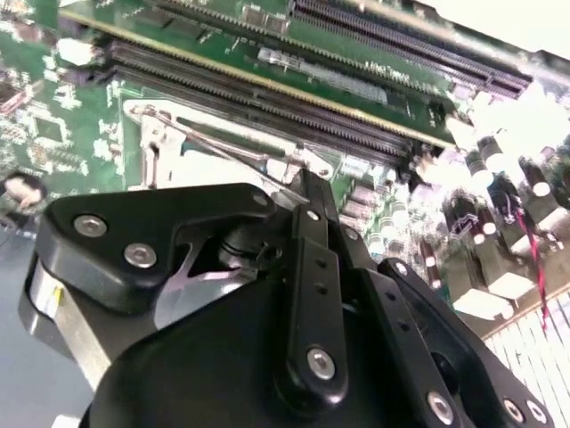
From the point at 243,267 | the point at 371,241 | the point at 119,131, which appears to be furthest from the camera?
the point at 371,241

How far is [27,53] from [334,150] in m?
0.142

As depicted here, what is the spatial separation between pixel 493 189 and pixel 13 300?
0.270 metres

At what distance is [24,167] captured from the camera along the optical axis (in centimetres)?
20.3

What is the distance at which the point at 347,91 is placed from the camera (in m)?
0.121

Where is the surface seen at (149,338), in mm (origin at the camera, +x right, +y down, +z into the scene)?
(-23, 22, 61)

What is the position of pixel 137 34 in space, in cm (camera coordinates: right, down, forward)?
(-4.5, -5.5, 10.8)

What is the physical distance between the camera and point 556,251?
0.166 metres

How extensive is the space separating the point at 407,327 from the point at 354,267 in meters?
0.025

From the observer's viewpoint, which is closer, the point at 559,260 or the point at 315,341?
the point at 315,341

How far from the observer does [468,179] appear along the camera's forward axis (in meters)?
0.166

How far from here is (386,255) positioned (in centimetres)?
20.9

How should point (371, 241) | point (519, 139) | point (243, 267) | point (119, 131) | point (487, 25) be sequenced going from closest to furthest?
point (487, 25) < point (243, 267) < point (519, 139) < point (119, 131) < point (371, 241)

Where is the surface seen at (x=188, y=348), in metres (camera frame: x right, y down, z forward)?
(-0.017, 0.024, 0.061)

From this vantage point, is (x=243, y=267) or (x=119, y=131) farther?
(x=119, y=131)

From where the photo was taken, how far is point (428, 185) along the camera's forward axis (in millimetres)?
150

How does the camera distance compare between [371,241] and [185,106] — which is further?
[371,241]

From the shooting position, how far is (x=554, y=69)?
5.05 inches

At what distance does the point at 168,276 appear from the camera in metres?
0.072

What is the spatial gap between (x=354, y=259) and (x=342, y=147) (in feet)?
0.225

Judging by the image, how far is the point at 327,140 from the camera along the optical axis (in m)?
0.159

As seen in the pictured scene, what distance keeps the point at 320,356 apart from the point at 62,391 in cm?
18.6

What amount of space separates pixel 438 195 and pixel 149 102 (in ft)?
0.475
